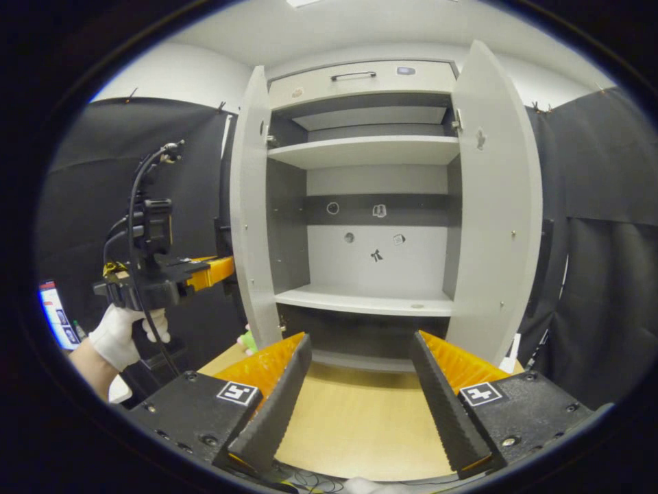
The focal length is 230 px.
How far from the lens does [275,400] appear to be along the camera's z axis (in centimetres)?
7.3

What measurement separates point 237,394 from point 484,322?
1.023 feet

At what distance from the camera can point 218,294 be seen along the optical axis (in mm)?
1020

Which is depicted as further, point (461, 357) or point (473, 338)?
point (473, 338)

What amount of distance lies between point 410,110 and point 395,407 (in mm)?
994

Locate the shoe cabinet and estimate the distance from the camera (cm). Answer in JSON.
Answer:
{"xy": [364, 206], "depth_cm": 75.7}

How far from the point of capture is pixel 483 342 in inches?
8.77

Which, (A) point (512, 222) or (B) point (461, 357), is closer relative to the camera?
(B) point (461, 357)

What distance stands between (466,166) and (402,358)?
0.663m

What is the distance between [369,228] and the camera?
0.773 metres

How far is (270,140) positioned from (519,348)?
1626mm

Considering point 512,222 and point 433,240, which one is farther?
point 433,240

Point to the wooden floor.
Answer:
(358, 425)

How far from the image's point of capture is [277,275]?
61.6cm

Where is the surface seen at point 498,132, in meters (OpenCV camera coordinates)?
(0.194, -0.161, 0.169)

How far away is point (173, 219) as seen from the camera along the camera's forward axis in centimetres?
95.7

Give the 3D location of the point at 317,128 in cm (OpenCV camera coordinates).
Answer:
(-5.7, -48.9, 70.0)

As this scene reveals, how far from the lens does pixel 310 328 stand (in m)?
0.702

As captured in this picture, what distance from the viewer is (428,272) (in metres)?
0.734
